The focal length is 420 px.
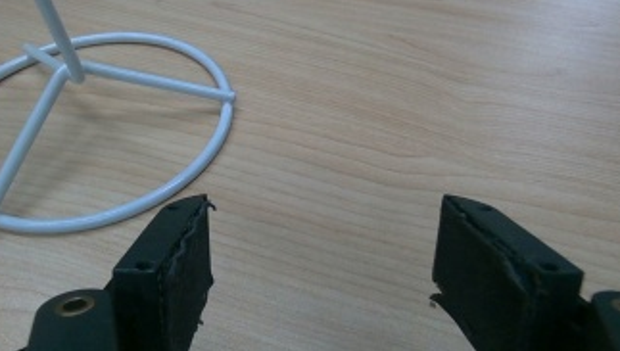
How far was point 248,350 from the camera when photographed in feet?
0.427

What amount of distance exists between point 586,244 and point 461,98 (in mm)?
90

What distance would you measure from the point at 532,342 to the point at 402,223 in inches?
3.84

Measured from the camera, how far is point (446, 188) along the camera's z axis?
0.586 ft

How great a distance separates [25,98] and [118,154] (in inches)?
2.68

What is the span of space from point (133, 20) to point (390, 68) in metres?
0.159

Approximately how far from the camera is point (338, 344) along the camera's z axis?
0.436ft

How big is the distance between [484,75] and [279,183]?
0.133 m

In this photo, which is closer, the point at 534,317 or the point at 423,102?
the point at 534,317

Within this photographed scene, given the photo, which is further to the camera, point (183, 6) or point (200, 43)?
point (183, 6)

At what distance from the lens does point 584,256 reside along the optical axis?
161 mm

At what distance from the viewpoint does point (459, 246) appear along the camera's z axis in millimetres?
88

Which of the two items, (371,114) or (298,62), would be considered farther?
(298,62)

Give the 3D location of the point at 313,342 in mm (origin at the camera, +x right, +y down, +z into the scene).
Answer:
(1, 54, 133)

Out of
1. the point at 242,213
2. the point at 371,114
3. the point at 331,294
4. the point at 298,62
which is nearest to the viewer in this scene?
the point at 331,294

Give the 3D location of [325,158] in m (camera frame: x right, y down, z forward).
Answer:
(0.007, -0.008, 0.187)

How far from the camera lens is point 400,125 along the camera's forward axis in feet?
0.665

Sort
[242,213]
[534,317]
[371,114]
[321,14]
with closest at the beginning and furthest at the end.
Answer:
[534,317], [242,213], [371,114], [321,14]

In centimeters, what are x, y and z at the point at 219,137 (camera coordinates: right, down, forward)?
(-4.1, -1.7, 18.6)

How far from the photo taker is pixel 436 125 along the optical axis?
8.05 inches

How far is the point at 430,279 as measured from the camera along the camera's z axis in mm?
150

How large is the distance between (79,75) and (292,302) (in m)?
0.127

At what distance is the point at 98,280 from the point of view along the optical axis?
14.2 centimetres
